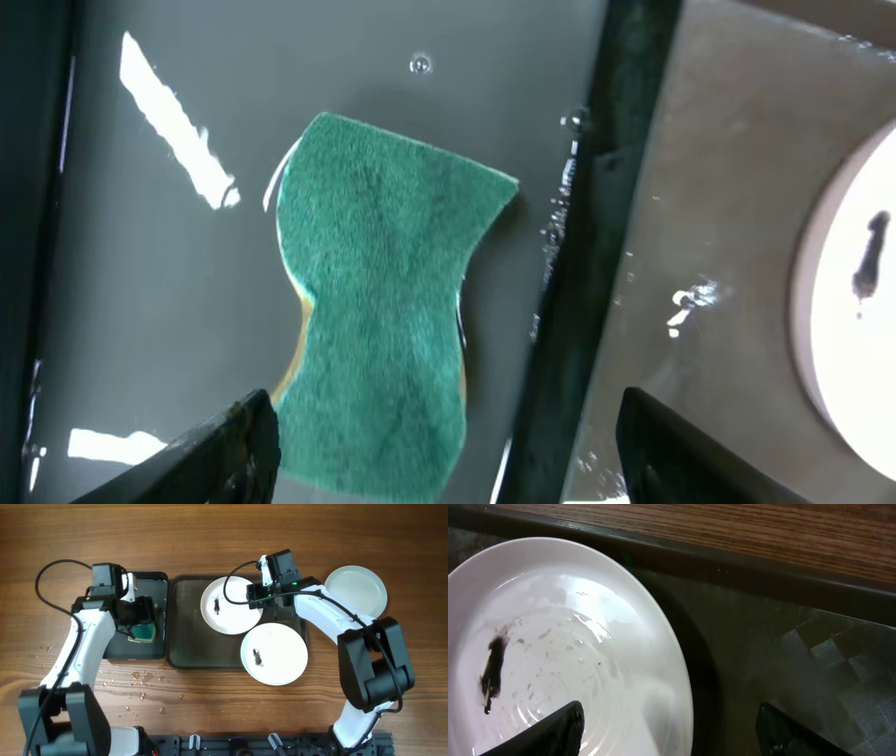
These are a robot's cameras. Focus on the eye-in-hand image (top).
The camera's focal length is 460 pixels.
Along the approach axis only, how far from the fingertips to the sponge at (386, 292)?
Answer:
Around 4.9 cm
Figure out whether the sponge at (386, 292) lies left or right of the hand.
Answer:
Left
